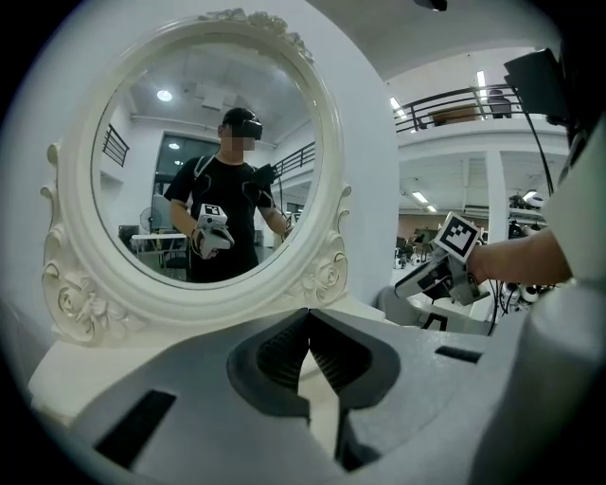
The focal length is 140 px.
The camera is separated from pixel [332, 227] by 331mm.
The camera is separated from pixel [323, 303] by 347mm.
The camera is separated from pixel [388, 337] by 61mm.
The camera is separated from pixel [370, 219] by 469mm.
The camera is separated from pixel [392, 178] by 596mm.
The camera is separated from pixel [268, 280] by 242mm.
